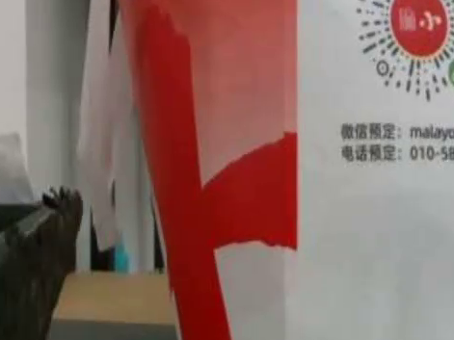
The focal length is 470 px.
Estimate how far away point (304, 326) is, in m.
0.176
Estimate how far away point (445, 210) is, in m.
0.173
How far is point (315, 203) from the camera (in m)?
0.176
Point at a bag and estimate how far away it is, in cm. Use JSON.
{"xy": [331, 31], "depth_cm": 17.9}
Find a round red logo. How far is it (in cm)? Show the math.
Location: (417, 9)
Edges: (391, 26), (448, 15)
Span in pixels = √((448 - 391)² + (26 - 15)²) = 58 px
True span ≈ 2.2 cm
Depth = focal length × true span / span in pixels = 470 × 2.2 / 58 = 17.8 cm
